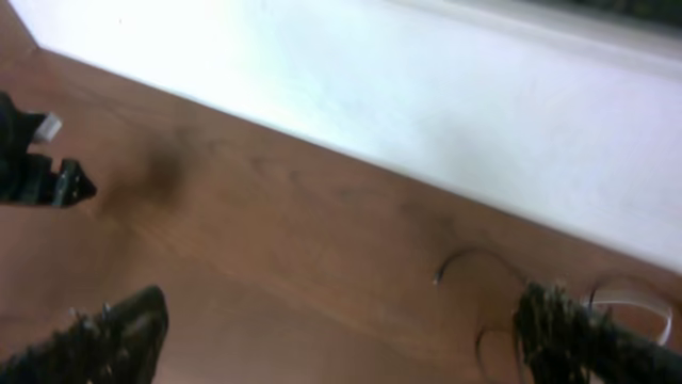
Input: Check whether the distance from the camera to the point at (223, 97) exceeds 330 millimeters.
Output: yes
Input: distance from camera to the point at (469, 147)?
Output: 652 millimeters
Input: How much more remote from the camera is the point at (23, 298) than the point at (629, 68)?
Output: 112 millimeters
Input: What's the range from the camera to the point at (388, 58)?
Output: 571 millimeters
